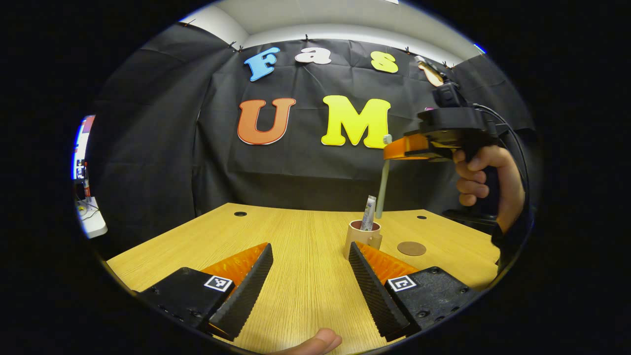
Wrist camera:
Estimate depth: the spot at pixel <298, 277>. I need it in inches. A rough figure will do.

Roughly 9 in.

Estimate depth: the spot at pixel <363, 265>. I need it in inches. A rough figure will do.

Roughly 4 in.

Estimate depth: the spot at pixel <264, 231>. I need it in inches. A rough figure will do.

Roughly 17 in.

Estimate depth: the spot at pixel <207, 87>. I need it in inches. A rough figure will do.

Roughly 22 in.

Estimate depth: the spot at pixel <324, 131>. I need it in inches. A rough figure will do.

Roughly 26 in.

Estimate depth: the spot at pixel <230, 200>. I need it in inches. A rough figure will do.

Roughly 28 in.

